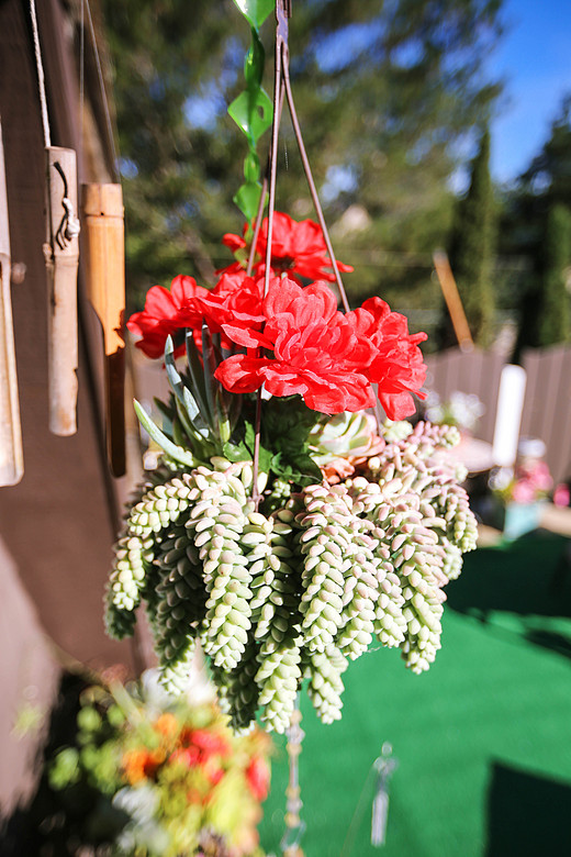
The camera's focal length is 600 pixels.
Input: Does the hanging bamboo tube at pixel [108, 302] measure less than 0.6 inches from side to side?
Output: no
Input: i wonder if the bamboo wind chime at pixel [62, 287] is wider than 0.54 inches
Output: yes
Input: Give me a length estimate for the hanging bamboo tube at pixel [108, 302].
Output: 10.6 inches
